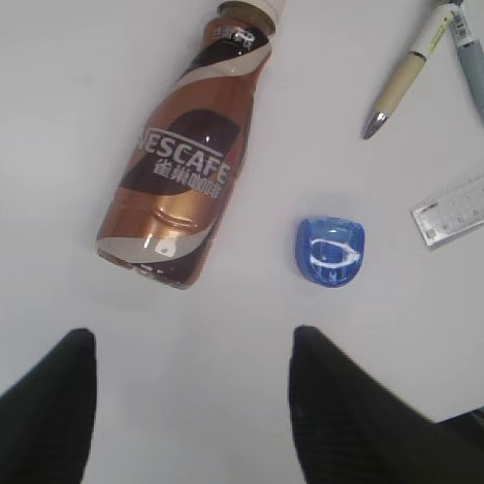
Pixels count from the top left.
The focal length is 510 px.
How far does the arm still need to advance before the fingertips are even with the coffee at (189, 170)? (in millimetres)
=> About 136 millimetres, forward only.
